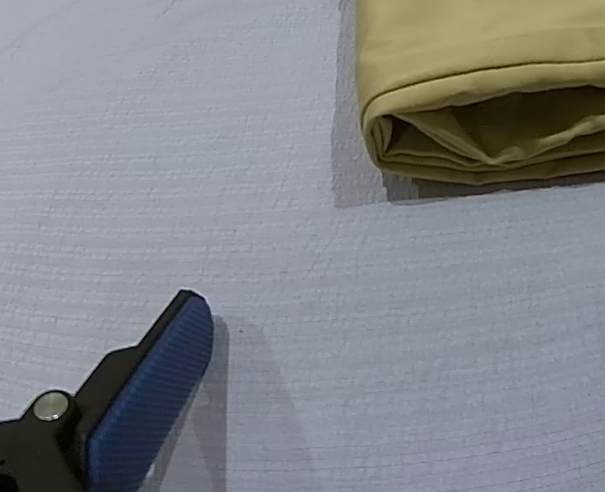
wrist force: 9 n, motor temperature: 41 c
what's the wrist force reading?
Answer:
the wrist force reads 9 n.
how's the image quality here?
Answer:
a bit soft and grainy, but clear enough
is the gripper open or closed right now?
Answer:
only one finger is in view, so i can't say for sure, but it looks open since nothing is pressed against that finger.
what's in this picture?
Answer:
a blue and black gripper finger at the lower left reaches over a pale, finely ridged fabric surface, with a folded yellowish cloth item at the upper right.
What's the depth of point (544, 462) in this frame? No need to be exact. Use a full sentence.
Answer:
The scene depth at point (544, 462) is 9 cm.
